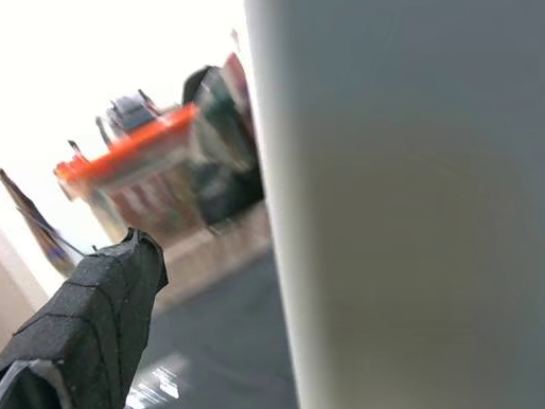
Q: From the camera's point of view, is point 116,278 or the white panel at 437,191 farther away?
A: point 116,278
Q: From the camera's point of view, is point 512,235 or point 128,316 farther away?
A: point 128,316
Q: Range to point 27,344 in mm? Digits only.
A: 65
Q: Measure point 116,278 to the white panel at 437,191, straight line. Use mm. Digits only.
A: 58
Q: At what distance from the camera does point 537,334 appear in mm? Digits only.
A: 56
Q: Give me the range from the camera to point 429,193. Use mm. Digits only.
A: 61
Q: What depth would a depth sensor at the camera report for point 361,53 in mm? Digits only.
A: 59
